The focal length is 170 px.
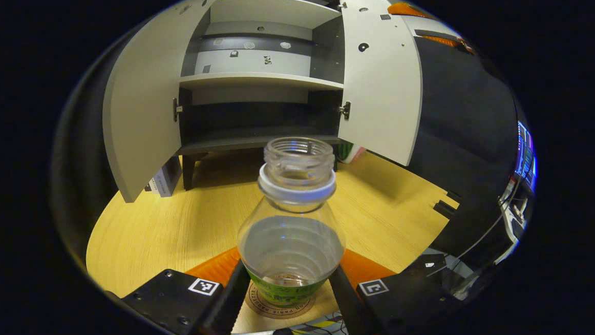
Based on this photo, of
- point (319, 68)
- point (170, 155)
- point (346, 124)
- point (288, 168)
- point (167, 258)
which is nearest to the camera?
point (288, 168)

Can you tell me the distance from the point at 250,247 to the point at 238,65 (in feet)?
2.201

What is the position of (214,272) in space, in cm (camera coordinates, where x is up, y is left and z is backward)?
(-8.0, 5.6, -7.8)

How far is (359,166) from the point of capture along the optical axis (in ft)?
1.939

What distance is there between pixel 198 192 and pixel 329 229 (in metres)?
0.365

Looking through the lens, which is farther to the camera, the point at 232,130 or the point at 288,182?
the point at 232,130

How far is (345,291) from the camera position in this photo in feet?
0.218

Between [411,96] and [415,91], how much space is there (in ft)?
0.049

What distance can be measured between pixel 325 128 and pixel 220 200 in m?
0.408

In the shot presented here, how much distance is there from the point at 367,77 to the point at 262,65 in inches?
16.28

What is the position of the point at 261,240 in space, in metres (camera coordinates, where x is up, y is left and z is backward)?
(-0.048, 0.021, -0.085)

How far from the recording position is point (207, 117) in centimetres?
49.4

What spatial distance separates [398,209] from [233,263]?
15.80 inches

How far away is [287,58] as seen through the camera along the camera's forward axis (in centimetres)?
54.5

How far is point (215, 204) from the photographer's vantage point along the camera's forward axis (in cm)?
31.5

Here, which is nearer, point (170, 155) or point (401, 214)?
point (170, 155)

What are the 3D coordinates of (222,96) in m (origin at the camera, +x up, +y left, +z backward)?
(0.290, 0.259, -0.487)

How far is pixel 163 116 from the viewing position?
19.3cm

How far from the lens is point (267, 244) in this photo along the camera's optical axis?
8.4 cm

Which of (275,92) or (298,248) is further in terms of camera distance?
(275,92)

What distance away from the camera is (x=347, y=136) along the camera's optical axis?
17.18 inches

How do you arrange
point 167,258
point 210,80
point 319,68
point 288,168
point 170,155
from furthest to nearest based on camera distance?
point 319,68, point 210,80, point 170,155, point 167,258, point 288,168

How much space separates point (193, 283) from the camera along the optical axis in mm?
54
